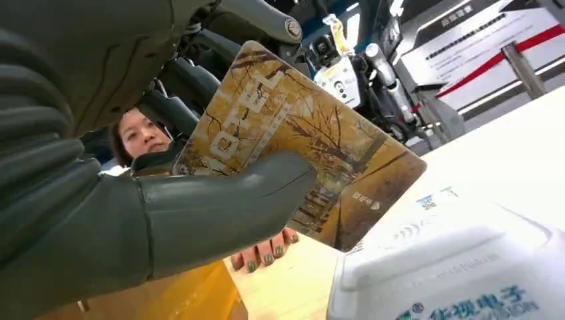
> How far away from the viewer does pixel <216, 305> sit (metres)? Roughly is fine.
I'd say 0.17 m.
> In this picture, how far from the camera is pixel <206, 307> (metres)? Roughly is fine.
Maybe 0.17 m.
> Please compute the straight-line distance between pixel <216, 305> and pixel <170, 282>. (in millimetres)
About 40 mm, straight-line.
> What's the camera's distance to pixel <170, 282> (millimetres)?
148 mm.
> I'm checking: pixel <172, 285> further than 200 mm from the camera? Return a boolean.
false
